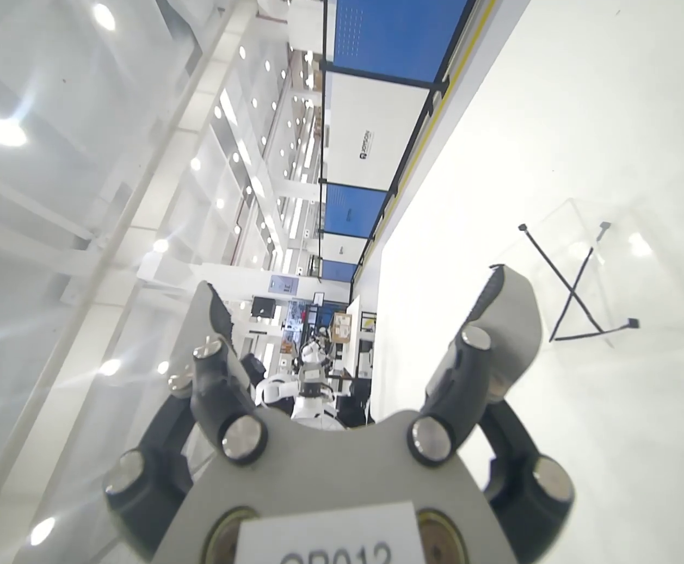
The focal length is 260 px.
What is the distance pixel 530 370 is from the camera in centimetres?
22.4

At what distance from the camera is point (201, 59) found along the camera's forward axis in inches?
156.36

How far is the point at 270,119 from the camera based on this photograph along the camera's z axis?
5648mm

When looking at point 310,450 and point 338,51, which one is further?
point 338,51

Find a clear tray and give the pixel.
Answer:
[624, 235]

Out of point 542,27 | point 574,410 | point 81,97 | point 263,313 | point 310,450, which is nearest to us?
point 310,450

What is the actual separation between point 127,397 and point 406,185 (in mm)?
5849

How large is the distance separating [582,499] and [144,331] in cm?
606.9

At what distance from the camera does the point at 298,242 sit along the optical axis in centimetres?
618.4

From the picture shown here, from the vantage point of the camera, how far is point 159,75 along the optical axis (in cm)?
344.0

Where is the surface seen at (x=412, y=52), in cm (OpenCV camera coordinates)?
(57.4, -183.5, 185.0)

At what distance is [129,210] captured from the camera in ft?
12.909

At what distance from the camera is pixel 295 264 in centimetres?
622.2

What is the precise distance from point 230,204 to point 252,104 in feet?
7.385

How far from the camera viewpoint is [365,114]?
236.3 centimetres

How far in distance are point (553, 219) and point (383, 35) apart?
2406mm

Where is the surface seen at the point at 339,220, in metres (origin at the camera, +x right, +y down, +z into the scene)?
(-0.006, -1.028, 4.008)

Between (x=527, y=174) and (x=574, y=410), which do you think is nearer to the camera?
(x=574, y=410)
